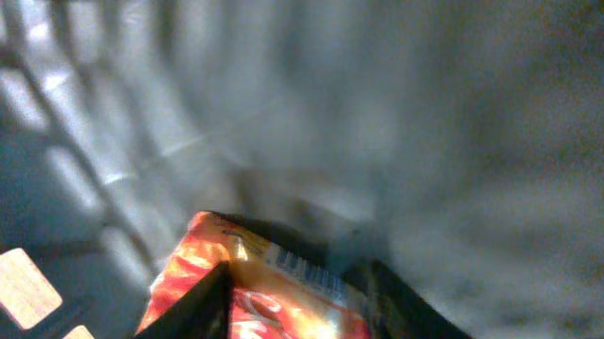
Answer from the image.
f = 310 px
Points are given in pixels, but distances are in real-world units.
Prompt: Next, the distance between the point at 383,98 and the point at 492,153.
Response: As the crow flies, the point at 383,98 to the point at 492,153 is 3.2 centimeters.

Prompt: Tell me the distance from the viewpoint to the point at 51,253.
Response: The distance from the camera to the point at 51,253 is 11.5 centimeters.

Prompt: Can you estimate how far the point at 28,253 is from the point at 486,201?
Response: The straight-line distance between the point at 486,201 and the point at 28,253 is 15.7 centimeters.

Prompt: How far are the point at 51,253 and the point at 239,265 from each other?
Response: Measured in 3D, the distance from the point at 51,253 to the point at 239,265 is 8.1 centimeters.

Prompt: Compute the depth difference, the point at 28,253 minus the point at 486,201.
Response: With the point at 486,201 set to zero depth, the point at 28,253 sits at 2.7 centimeters.

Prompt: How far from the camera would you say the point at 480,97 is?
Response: Measured from the camera, the point at 480,97 is 7.7 centimeters away.

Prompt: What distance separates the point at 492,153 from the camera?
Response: The z-distance from the camera to the point at 492,153 is 8.1 centimeters.

